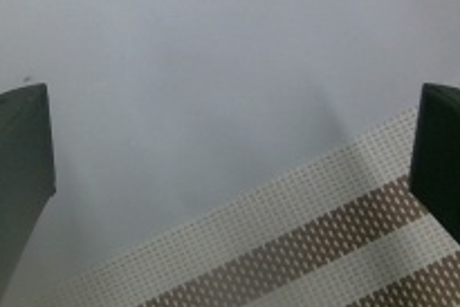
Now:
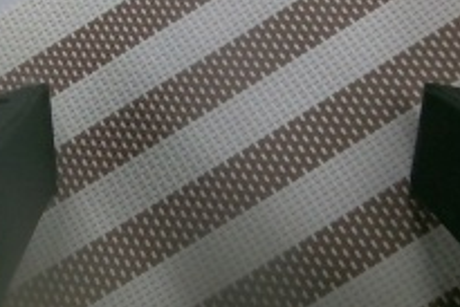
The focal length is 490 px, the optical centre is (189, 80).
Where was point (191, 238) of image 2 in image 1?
out of view
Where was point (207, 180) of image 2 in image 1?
out of view
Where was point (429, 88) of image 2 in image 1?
on the gripper
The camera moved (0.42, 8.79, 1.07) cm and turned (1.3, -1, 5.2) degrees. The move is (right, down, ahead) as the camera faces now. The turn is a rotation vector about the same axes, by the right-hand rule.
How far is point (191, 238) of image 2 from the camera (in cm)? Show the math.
Same point in image 1: out of view, so can't triangulate
Estimated depth ≈ 10.7 cm
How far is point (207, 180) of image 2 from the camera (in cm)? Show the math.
Same point in image 1: out of view, so can't triangulate
Estimated depth ≈ 10.9 cm
